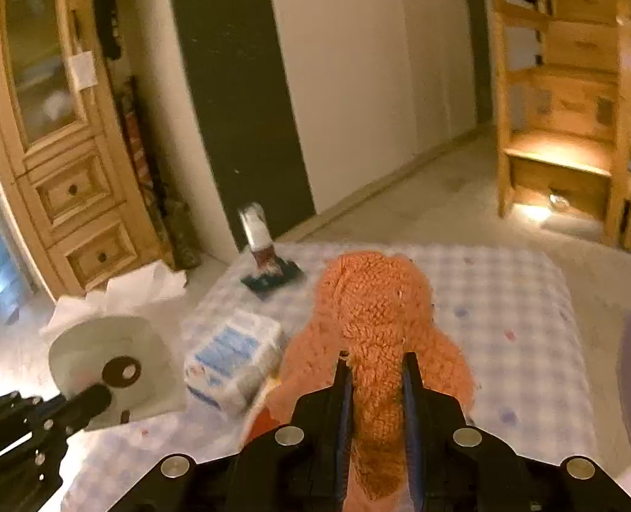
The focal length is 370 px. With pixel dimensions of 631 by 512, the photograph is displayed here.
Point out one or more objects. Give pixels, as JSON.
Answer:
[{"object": "orange knitted glove", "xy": [377, 321]}]

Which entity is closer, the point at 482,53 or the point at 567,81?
the point at 567,81

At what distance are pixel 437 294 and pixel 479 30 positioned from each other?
2.453m

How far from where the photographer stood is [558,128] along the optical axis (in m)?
1.259

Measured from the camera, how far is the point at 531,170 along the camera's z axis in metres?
1.258

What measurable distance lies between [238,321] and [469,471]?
0.334 meters

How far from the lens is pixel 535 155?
3.682ft

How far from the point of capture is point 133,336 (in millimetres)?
207

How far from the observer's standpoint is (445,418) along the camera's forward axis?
78 mm

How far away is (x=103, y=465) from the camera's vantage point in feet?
0.949

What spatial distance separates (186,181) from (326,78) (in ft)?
2.173

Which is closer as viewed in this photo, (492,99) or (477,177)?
(477,177)

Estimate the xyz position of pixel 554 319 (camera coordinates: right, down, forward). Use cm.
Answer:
(24.6, 6.5, 32.6)

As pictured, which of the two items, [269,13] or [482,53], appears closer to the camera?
[269,13]

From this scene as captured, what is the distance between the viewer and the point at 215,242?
1428 millimetres

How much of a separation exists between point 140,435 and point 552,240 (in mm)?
1310

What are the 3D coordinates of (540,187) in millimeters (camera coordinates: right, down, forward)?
(875, -284, 1264)

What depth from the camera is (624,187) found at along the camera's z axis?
0.883 meters
